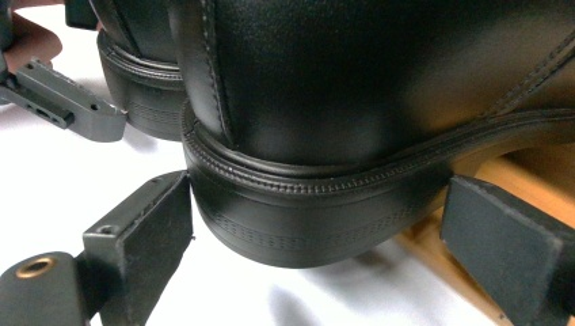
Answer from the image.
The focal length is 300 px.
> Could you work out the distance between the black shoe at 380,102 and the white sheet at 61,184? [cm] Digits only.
19.8
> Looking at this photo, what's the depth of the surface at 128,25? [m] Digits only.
0.139
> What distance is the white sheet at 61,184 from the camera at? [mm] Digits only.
181
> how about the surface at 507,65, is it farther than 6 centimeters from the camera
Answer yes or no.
Yes
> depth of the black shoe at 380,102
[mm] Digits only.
69
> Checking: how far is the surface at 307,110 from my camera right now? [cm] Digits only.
6.9
